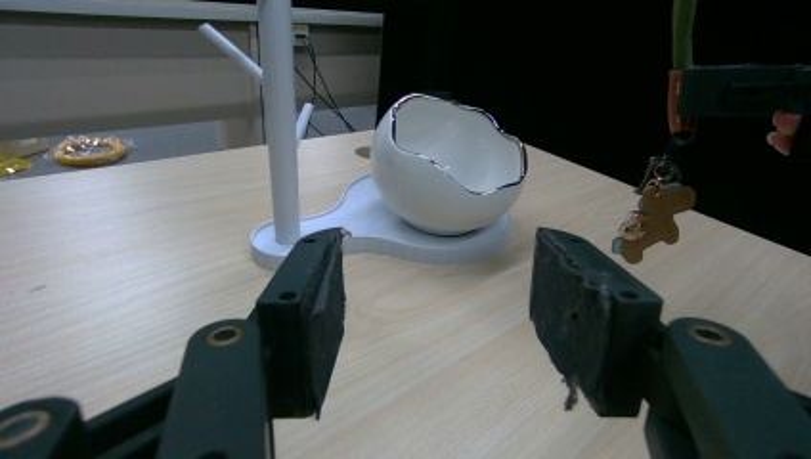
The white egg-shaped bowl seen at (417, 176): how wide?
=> Around 12.5 centimeters, I'd say.
